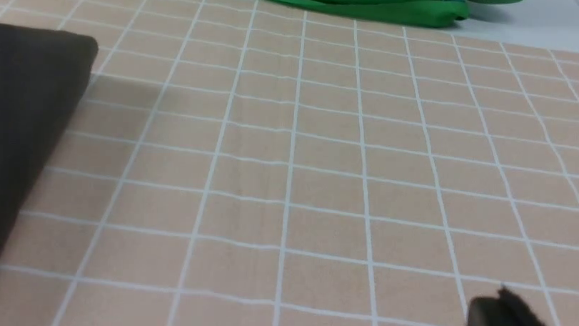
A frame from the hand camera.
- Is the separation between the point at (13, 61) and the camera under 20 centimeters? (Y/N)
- N.
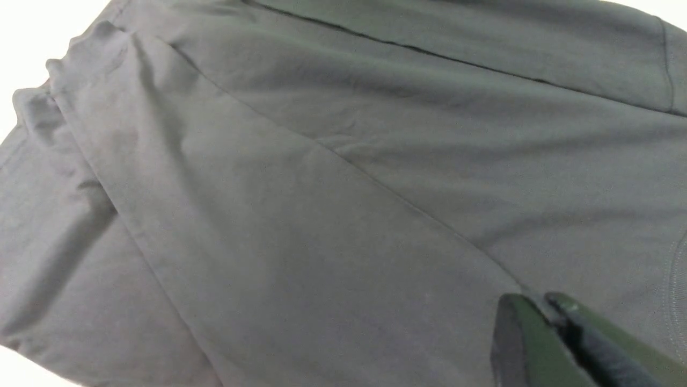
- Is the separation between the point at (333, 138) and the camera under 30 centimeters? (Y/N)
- N.
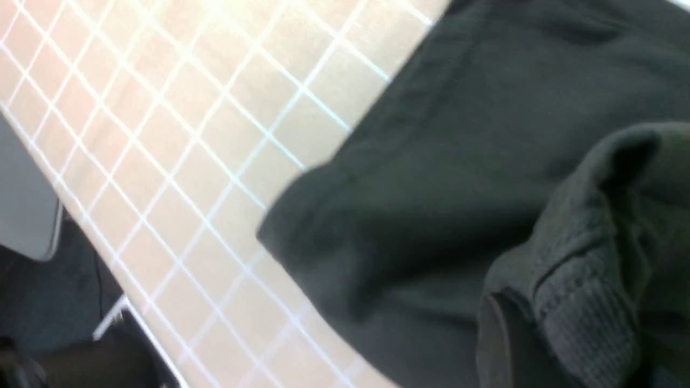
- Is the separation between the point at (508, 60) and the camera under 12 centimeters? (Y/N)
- N.
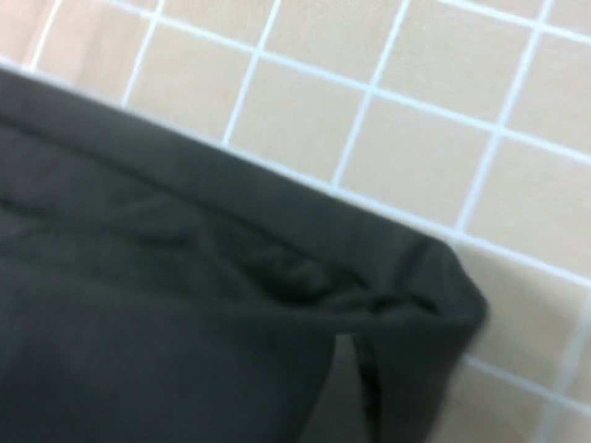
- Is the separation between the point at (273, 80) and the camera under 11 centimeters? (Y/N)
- N.
